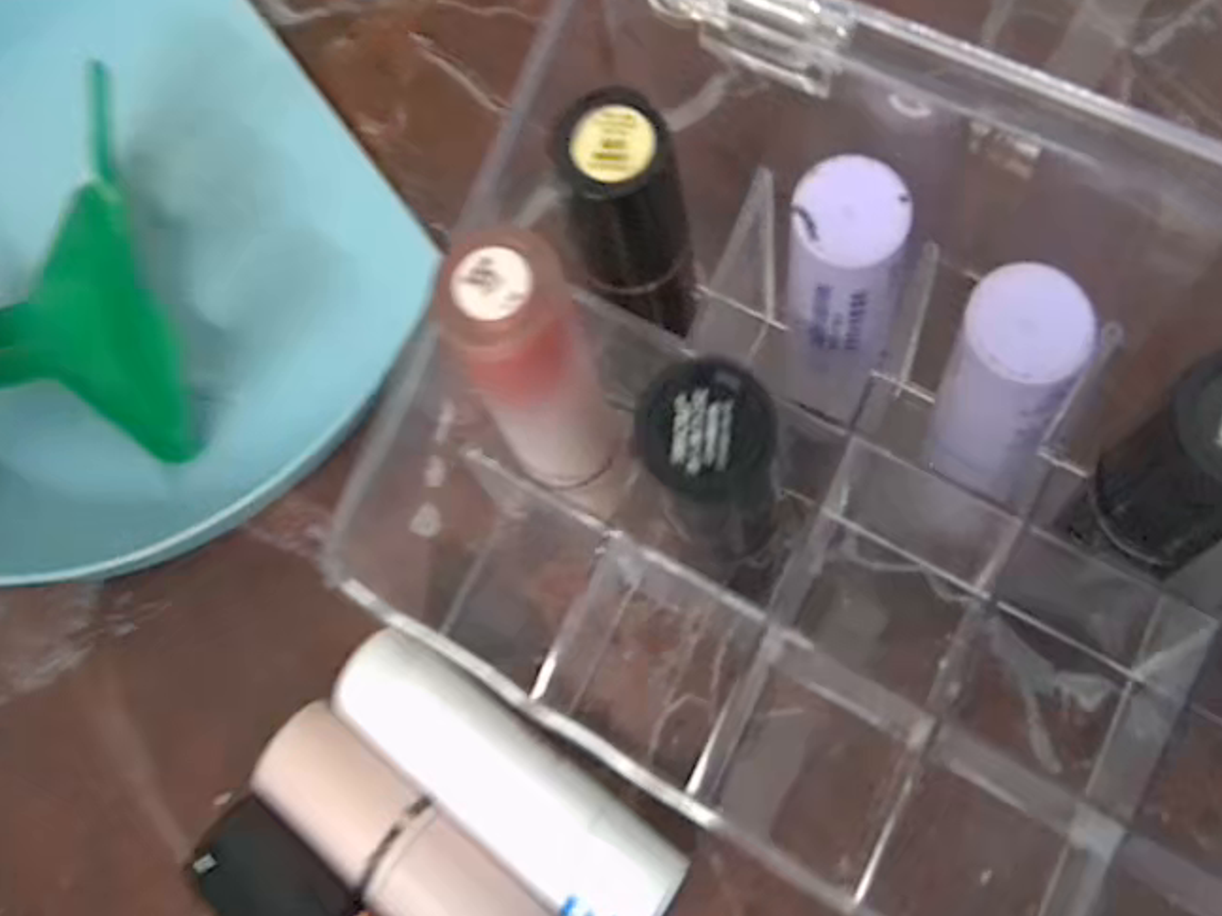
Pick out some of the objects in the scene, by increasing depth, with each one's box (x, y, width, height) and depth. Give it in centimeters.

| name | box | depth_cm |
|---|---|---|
| pink lipstick tube | [431, 229, 192, 260] | 17.4 |
| black lipstick tube | [635, 357, 145, 234] | 18.0 |
| black lipstick tube | [550, 87, 145, 249] | 19.4 |

